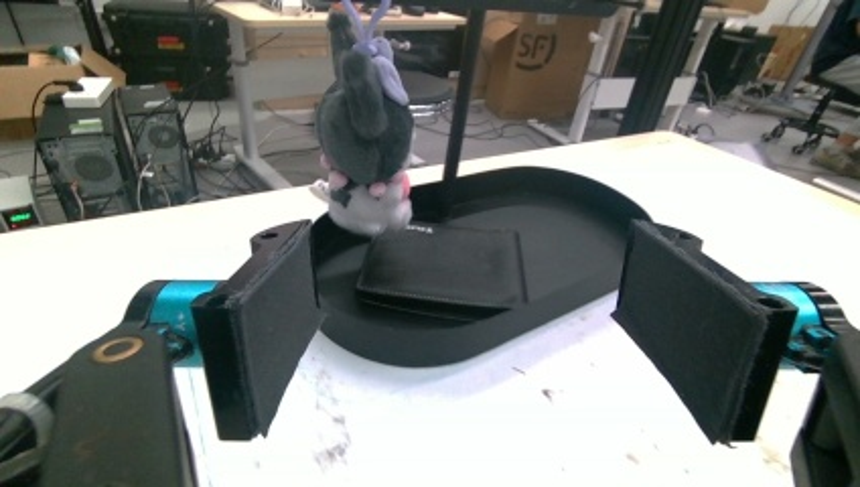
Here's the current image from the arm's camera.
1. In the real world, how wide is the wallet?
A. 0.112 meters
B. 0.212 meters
A.
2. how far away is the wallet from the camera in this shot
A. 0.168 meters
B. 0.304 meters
B.
